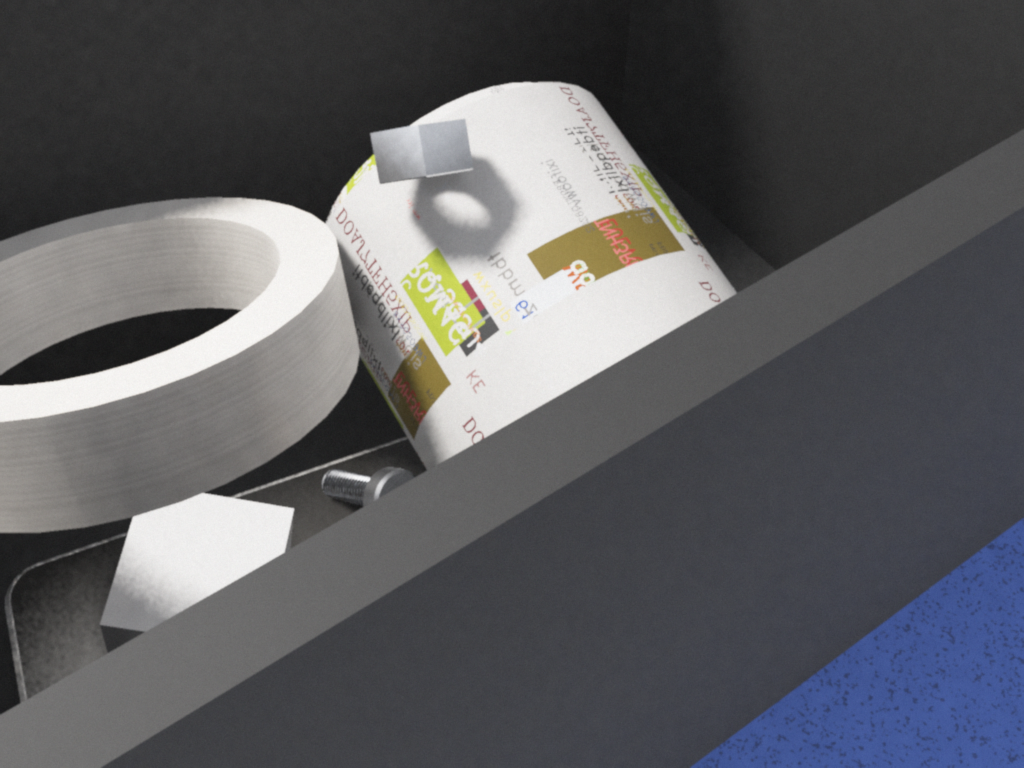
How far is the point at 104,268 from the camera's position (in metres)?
0.27

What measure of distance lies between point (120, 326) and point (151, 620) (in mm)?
116

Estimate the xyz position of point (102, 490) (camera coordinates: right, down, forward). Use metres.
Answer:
(-0.073, 0.019, 0.204)

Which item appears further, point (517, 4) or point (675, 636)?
point (517, 4)

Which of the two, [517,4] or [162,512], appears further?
[517,4]

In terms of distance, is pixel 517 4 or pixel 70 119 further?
pixel 517 4

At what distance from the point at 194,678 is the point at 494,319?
13.4 centimetres

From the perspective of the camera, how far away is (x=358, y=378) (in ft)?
1.13

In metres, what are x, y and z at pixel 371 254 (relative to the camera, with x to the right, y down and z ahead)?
(-0.031, -0.029, 0.251)

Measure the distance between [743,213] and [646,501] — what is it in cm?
24.6

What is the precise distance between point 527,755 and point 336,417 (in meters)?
0.17

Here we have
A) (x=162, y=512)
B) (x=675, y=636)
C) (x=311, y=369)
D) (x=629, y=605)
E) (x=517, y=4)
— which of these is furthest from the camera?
(x=517, y=4)

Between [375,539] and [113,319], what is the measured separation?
0.602 feet

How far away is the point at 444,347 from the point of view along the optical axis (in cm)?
24.1

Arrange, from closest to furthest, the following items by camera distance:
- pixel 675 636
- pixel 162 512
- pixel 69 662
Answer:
pixel 675 636, pixel 162 512, pixel 69 662

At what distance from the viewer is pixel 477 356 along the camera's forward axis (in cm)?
23.7

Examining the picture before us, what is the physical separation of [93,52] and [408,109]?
3.92 inches

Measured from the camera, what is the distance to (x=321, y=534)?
121mm

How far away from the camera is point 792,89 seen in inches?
12.71

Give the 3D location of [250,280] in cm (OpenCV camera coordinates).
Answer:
(-6.2, -2.5, 27.0)

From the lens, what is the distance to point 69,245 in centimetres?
26.8

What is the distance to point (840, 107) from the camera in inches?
12.21

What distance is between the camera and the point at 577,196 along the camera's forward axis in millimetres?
243
